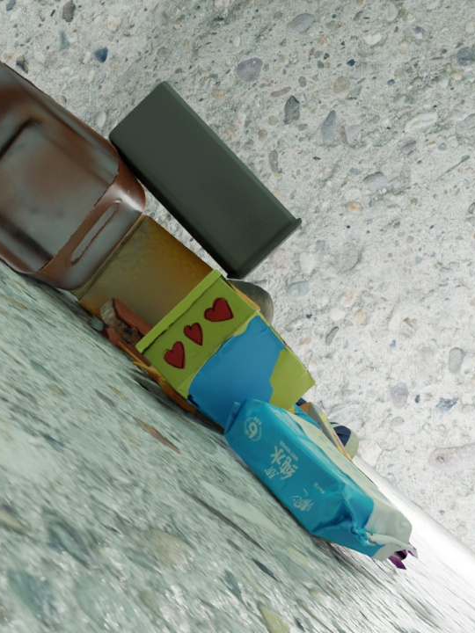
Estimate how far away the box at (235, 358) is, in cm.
89.1
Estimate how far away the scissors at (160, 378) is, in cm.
91.8
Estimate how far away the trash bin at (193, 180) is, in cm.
97.2
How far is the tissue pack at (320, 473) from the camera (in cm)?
80.6
